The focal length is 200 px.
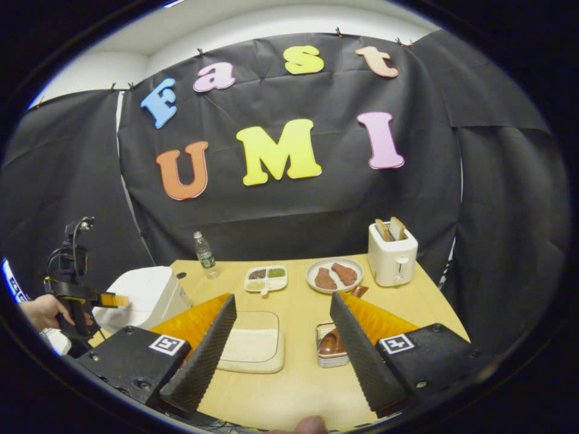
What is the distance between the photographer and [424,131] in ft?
2.269

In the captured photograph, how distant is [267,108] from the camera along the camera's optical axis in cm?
78.6

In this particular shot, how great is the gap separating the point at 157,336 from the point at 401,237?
2.099 feet

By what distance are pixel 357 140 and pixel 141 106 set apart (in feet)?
4.170

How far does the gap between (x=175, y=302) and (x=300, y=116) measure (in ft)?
3.109

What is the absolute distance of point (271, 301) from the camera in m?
0.565

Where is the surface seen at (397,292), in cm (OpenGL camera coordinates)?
(34.3, -26.5, -49.2)

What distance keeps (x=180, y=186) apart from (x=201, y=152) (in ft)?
0.750

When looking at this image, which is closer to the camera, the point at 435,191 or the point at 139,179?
the point at 435,191

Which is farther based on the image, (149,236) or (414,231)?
(149,236)

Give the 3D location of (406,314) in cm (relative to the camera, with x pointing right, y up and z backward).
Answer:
(32.7, -30.0, -39.4)

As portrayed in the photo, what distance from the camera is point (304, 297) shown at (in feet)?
1.865

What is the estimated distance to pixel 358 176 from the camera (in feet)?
2.630

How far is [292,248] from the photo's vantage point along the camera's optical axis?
2.976 feet

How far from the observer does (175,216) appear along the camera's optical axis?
0.912m

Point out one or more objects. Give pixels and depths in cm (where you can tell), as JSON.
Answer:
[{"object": "white toaster", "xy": [392, 253], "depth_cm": 48.6}, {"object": "cooker", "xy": [144, 296], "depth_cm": 33.3}, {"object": "rice box", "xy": [253, 349], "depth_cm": 35.1}, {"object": "holder", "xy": [333, 361], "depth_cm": 26.4}, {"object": "water bottle", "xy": [205, 254]}]

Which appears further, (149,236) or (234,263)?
(149,236)

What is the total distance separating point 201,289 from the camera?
651mm
